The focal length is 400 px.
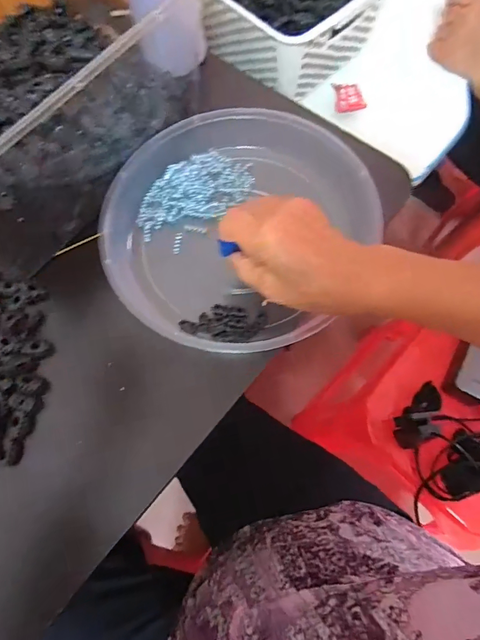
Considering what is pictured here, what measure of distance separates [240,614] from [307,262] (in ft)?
0.88

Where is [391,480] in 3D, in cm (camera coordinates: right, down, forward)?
(21.6, 22.9, 59.2)

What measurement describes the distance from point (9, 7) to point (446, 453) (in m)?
0.80

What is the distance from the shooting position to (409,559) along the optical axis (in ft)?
1.13

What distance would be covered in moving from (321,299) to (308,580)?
22.2cm

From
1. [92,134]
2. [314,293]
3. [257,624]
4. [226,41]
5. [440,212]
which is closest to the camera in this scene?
[314,293]

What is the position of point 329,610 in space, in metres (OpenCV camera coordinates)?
(0.059, 0.191, 0.272)

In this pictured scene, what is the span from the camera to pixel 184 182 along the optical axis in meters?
0.39

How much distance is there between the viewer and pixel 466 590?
0.23 meters

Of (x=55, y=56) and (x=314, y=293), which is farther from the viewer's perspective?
(x=55, y=56)

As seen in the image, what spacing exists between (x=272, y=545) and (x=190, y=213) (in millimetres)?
310

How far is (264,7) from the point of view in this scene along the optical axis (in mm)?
521

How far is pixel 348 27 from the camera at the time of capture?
1.634 feet

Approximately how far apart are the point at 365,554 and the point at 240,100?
46.6cm

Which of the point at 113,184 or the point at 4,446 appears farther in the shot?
the point at 113,184

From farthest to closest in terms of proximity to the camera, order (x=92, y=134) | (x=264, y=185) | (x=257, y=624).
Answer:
1. (x=264, y=185)
2. (x=92, y=134)
3. (x=257, y=624)

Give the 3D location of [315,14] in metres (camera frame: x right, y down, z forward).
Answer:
(0.096, -0.392, 0.515)

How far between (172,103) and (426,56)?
43.8cm

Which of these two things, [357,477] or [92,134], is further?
[357,477]

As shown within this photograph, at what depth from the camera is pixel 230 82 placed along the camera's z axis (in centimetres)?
45.4

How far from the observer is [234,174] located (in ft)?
1.30

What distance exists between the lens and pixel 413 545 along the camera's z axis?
0.36m

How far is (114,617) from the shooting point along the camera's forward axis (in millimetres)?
464
